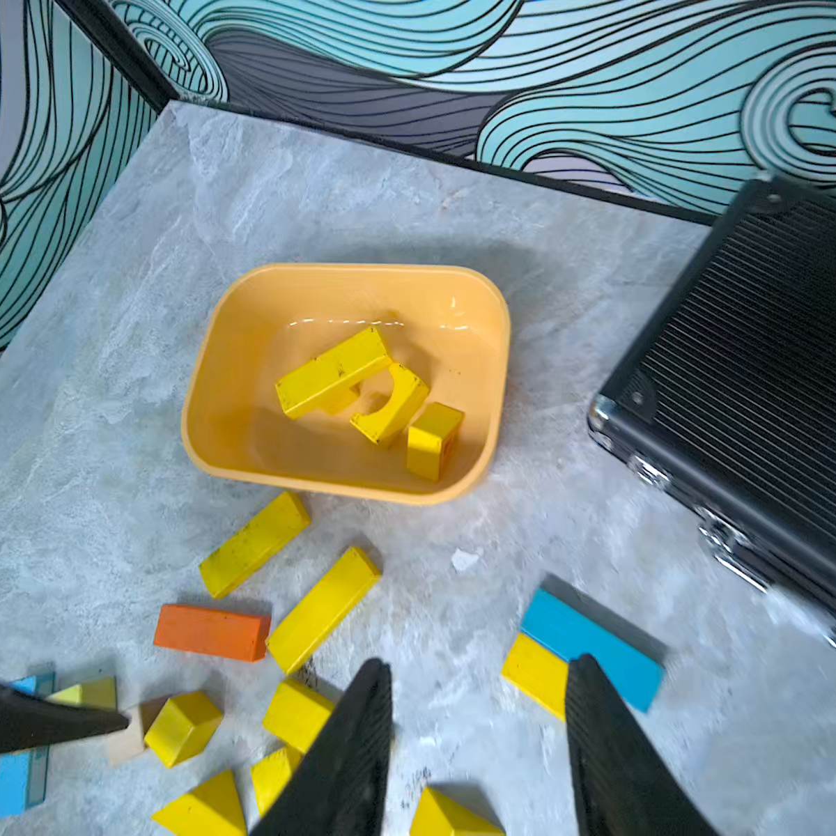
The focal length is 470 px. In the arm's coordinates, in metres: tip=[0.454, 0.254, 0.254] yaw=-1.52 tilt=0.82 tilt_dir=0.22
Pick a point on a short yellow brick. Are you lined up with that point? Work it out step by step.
Short yellow brick: pixel (299, 709)
Going straight down, the gripper lands at: (527, 622)
Offset right in the image ≈ -0.158 m
Offset up in the image ≈ -0.054 m
Image right, in the arm's axes = (cos(yaw), sin(yaw)) = (cos(-1.52), sin(-1.52)) = (0.051, -0.999)
Image up, in the arm's axes = (-sin(yaw), cos(yaw)) = (0.999, 0.051)
Move = offset right * image right + offset up * image up = -0.158 * (0.051, -0.999) + (-0.054) * (0.999, 0.051) = (-0.062, 0.155) m
Goal = tip + move = (0.454, 0.254) + (-0.062, 0.155) = (0.392, 0.409) m
Distance to move = sqrt((-0.062)^2 + 0.155^2) = 0.167 m
Lined up (within 0.02 m)? 0.167 >= 0.02, so no
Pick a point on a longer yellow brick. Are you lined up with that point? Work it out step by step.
Longer yellow brick: pixel (331, 599)
Going straight down, the gripper lands at: (527, 622)
Offset right in the image ≈ -0.142 m
Offset up in the image ≈ 0.012 m
Image right, in the arm's axes = (cos(yaw), sin(yaw)) = (cos(-1.52), sin(-1.52)) = (0.051, -0.999)
Image up, in the arm's axes = (-sin(yaw), cos(yaw)) = (0.999, 0.051)
Move = offset right * image right + offset up * image up = -0.142 * (0.051, -0.999) + 0.012 * (0.999, 0.051) = (0.005, 0.142) m
Goal = tip + move = (0.454, 0.254) + (0.005, 0.142) = (0.459, 0.396) m
Distance to move = sqrt(0.005^2 + 0.142^2) = 0.142 m
Lined up (within 0.02 m)? 0.142 >= 0.02, so no
